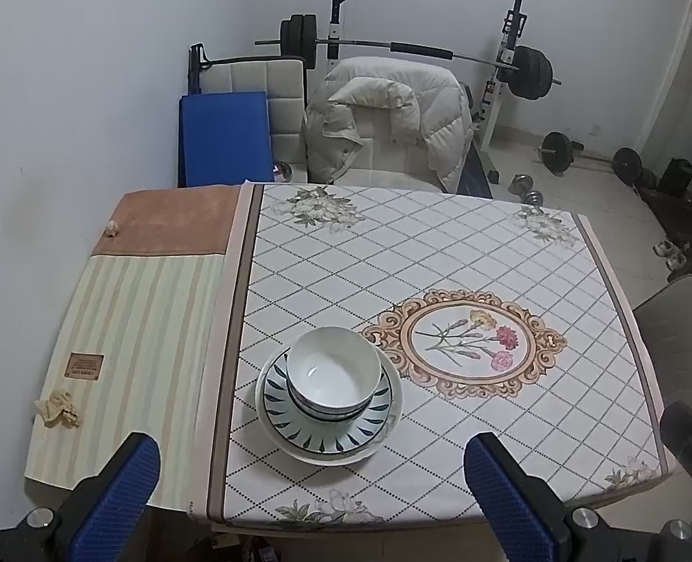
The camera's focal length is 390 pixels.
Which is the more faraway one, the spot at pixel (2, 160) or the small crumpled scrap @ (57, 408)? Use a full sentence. Between the spot at pixel (2, 160) and the small crumpled scrap @ (57, 408), the one lying at greater depth is the small crumpled scrap @ (57, 408).
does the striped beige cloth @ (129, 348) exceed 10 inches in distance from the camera yes
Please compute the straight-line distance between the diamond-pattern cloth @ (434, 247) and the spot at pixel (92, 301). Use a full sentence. The vector from the diamond-pattern cloth @ (434, 247) to the spot at pixel (92, 301) has a length of 27.1 inches.
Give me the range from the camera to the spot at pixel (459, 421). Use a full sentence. The camera is separated from the spot at pixel (459, 421) by 21.7 inches.
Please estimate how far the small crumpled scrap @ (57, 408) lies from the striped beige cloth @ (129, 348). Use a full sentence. Going straight from the small crumpled scrap @ (57, 408) to the striped beige cloth @ (129, 348) covers 6.6 inches.
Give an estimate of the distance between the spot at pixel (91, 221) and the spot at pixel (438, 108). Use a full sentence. The distance separating the spot at pixel (91, 221) and the spot at pixel (438, 108) is roughly 43.8 inches.
